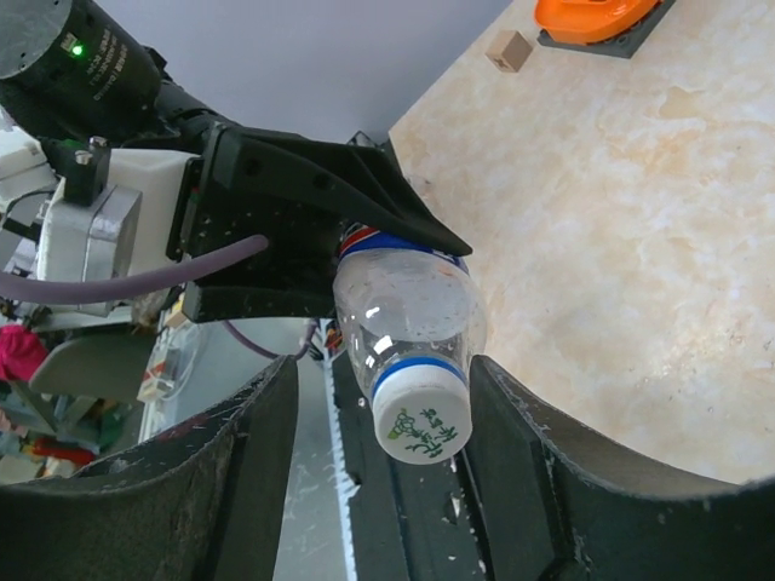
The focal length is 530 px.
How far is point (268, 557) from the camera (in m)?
0.11
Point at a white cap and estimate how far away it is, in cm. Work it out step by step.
Location: (422, 396)
Endpoints: (416, 358), (426, 463)
Size in pixels = √((426 - 416)² + (463 - 358)²) = 105 px
Actual size ≈ 3.5 cm
Distance = focal length × actual size / size in pixels = 530 × 3.5 / 105 = 17.7 cm
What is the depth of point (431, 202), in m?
0.57
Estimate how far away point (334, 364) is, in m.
0.56
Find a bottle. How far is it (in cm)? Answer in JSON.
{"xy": [407, 295], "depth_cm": 21.1}
